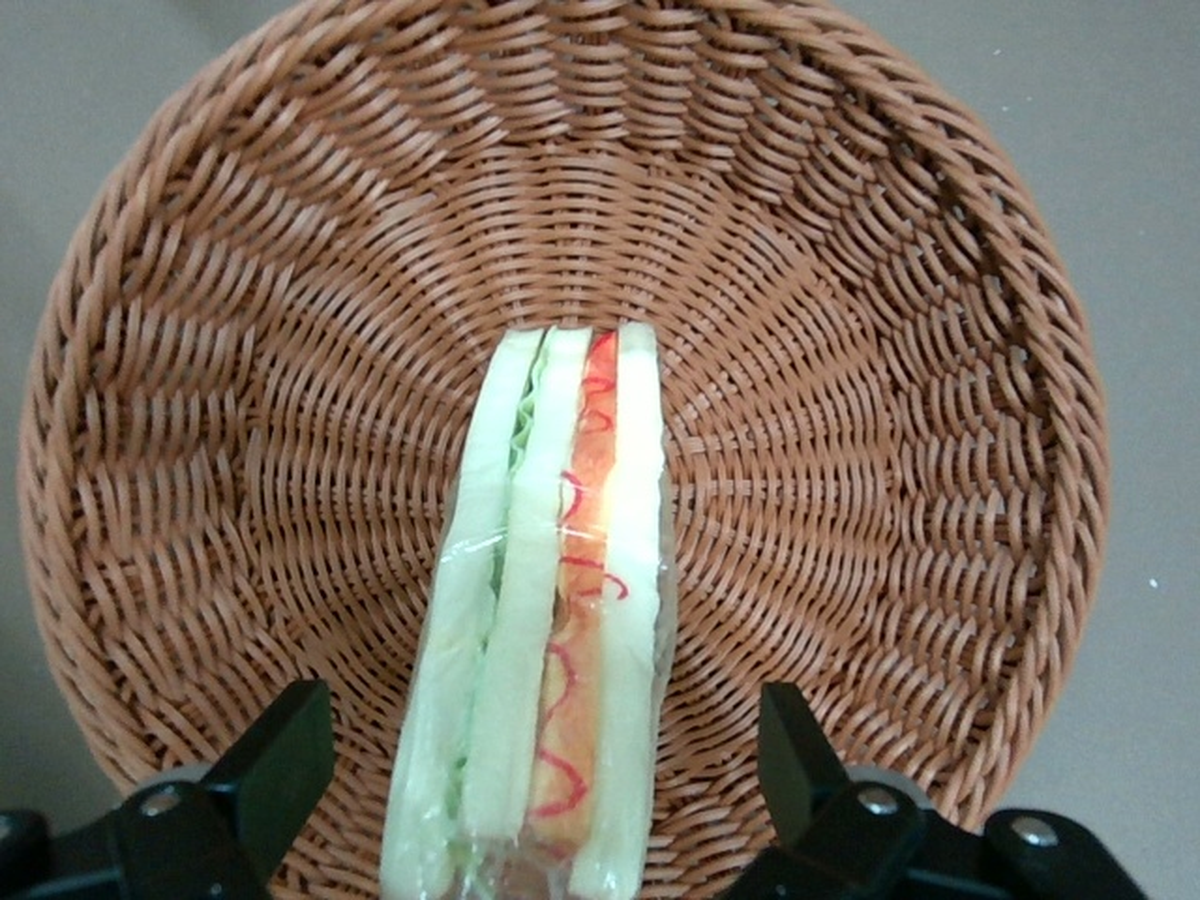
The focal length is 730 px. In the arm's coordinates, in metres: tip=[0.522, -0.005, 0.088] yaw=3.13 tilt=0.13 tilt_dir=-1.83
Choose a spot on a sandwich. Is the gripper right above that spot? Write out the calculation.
Sandwich: at (554, 638)
Spot straight below the gripper: (551, 692)
Error right in the picture ≈ 0.002 m
Error up in the picture ≈ 0.015 m
Picture right, in the arm's axes = (cos(yaw), sin(yaw)) = (cos(3.13), sin(3.13)) = (-1.000, 0.012)
Picture up, in the arm's axes = (-sin(yaw), cos(yaw)) = (-0.012, -1.000)
Move = error right · picture right + error up · picture up = 0.002 · (-1.000, 0.012) + 0.015 · (-0.012, -1.000) = (-0.002, -0.015) m
New position = tip + move = (0.522, -0.005) + (-0.002, -0.015) = (0.520, -0.020) m
Distance to move = √((-0.002)² + (-0.015)²) = 0.015 m
Lined up (within 0.02 m)? 0.015 < 0.02, so yes
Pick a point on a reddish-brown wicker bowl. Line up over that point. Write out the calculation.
Reddish-brown wicker bowl: at (900, 375)
Spot straight below the gripper: (551, 692)
Error right in the picture ≈ 0.113 m
Error up in the picture ≈ 0.074 m
Picture right, in the arm's axes = (cos(yaw), sin(yaw)) = (cos(3.13), sin(3.13)) = (-1.000, 0.012)
Picture up, in the arm's axes = (-sin(yaw), cos(yaw)) = (-0.012, -1.000)
Move = error right · picture right + error up · picture up = 0.113 · (-1.000, 0.012) + 0.074 · (-0.012, -1.000) = (-0.114, -0.073) m
New position = tip + move = (0.522, -0.005) + (-0.114, -0.073) = (0.408, -0.078) m
Distance to move = √((-0.114)² + (-0.073)²) = 0.135 m
Lined up to begin with (within 0.02 m)? 0.135 ≥ 0.02, so no
